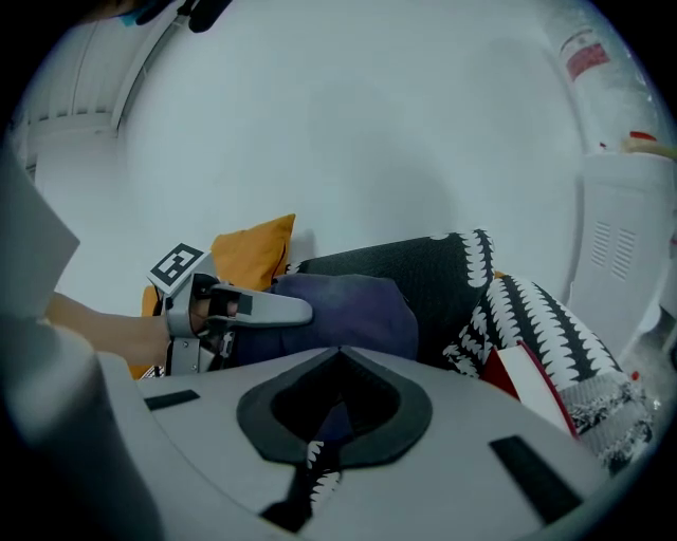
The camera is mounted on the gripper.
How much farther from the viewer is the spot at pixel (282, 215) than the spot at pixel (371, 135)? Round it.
13 centimetres.

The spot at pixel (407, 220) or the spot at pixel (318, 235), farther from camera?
The spot at pixel (318, 235).

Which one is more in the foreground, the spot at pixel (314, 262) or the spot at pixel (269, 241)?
The spot at pixel (269, 241).

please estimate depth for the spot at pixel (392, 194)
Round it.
36 centimetres.

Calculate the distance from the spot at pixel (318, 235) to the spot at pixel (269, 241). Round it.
15 centimetres.

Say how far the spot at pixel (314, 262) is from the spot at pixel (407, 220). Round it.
27 centimetres.

